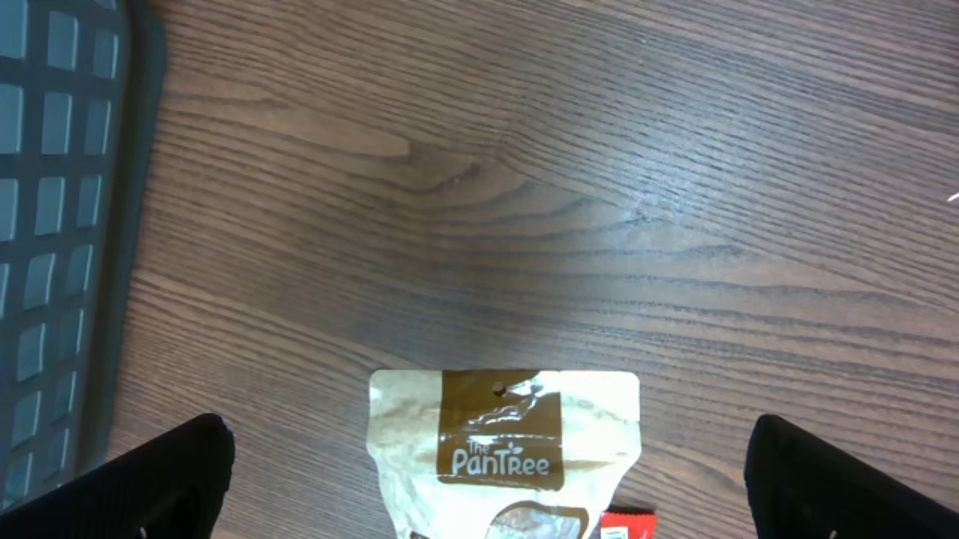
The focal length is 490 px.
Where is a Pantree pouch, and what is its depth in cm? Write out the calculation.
Location: (504, 446)
Edges: (370, 454), (639, 454)
Apparent size = 639 - 370 = 269 px
Physical size: about 16.0 cm
Depth = focal length * physical size / apparent size = 490 * 16.0 / 269 = 29.1 cm
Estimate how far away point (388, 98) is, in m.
0.26
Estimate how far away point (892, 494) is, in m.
0.06
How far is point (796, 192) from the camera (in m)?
0.25
